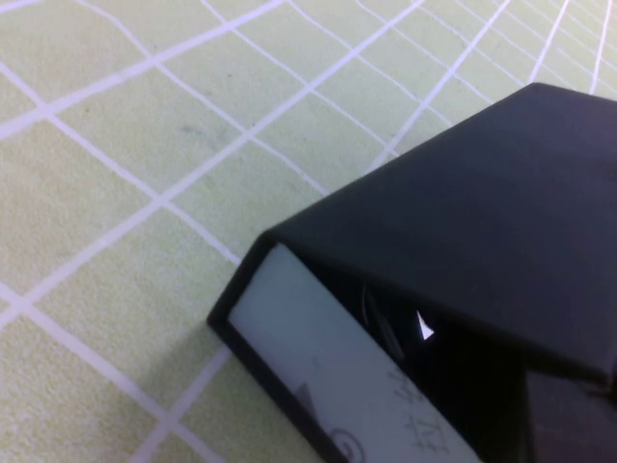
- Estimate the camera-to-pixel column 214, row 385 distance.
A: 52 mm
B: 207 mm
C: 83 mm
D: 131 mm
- D: 131 mm
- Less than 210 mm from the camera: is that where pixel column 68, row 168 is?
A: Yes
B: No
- A: Yes
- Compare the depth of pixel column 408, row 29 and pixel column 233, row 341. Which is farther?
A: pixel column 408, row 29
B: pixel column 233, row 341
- A: pixel column 408, row 29
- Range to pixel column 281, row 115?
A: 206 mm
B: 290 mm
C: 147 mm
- A: 206 mm
